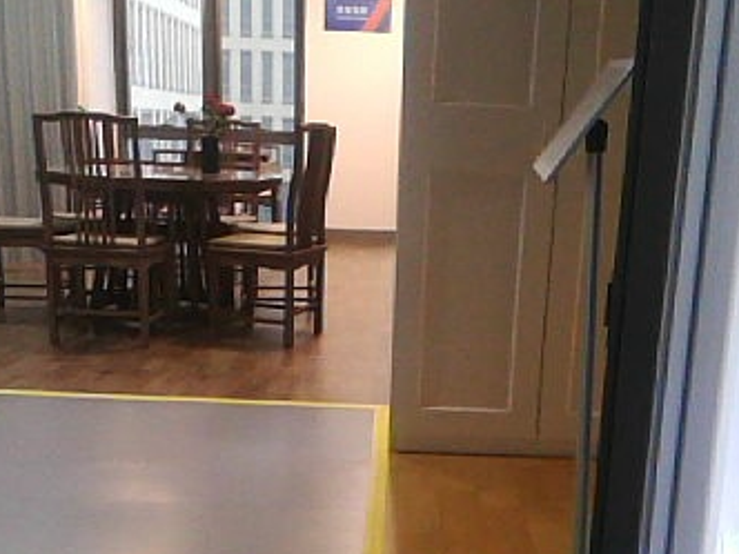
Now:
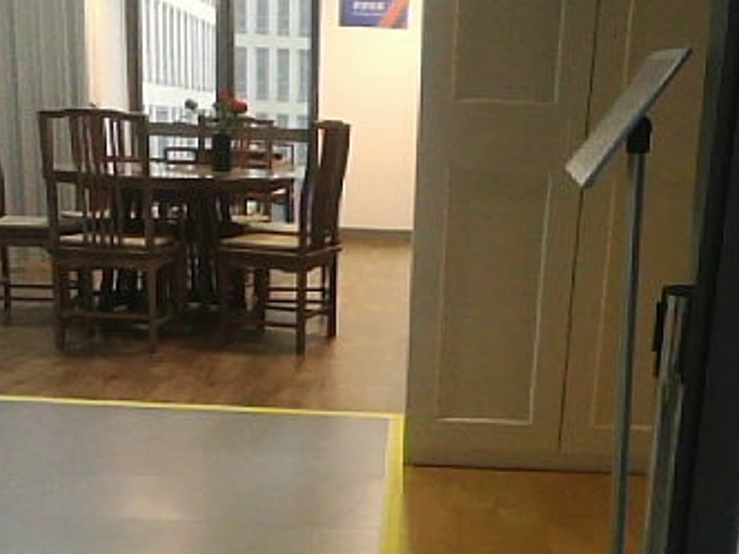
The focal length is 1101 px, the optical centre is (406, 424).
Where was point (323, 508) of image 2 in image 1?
[311, 493]
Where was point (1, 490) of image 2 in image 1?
[2, 478]
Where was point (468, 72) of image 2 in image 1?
[447, 77]
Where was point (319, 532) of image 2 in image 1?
[307, 515]
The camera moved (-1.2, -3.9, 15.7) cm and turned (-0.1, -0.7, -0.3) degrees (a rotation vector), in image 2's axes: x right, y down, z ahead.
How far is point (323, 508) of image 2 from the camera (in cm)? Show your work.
Same point in image 1: (311, 493)
Lens distortion: small
With the camera's turn undone = (311, 493) rotated by (0.1, 0.7, 0.3) degrees = (324, 491)
Disparity in y = 491 - 508 = -17 px
Pixels from centre = 491 - 424 = 67 px
Depth = (focal length · move down - pixels from centre · move ahead) / disparity = (1101 · (-3.9) - 67 · 15.7) / (-17) = (-4293.9 - 1051.9) / (-17) = -5345.8 / (-17) = 314.5 cm
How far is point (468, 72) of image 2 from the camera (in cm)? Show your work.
Same point in image 1: (447, 77)
Lens distortion: small
With the camera's turn undone = (447, 77) rotated by (0.1, 0.7, 0.3) degrees = (462, 75)
Disparity in x = 462 - 468 = -6 px, too small to triangulate
Depth by eye ≈ 326.7 cm
